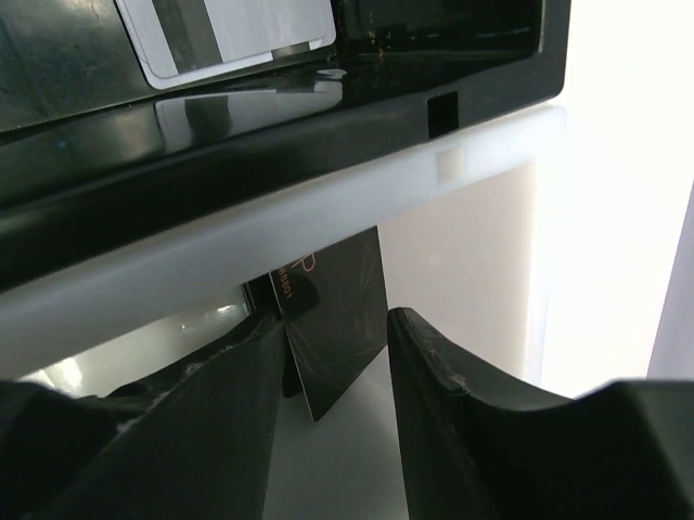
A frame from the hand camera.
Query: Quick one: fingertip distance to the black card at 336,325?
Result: 1.2 centimeters.
